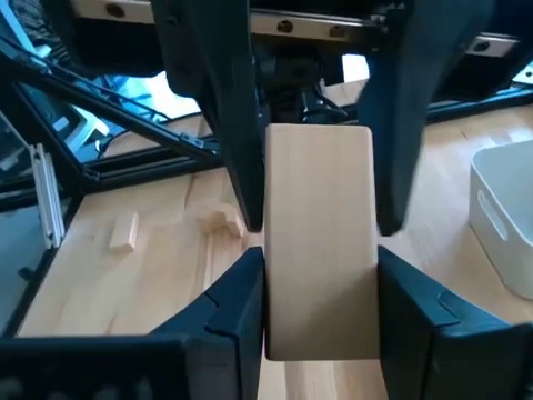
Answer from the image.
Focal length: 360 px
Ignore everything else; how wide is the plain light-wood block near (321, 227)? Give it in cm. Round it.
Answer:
Something like 3 centimetres.
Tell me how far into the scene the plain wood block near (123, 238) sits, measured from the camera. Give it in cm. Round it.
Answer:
48 centimetres.
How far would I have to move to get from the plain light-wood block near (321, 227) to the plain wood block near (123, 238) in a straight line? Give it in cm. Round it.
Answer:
Best guess: 45 centimetres.
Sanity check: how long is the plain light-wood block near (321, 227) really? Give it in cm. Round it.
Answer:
It measures roughly 6 centimetres.
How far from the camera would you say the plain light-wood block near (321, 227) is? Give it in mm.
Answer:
Roughly 94 millimetres.
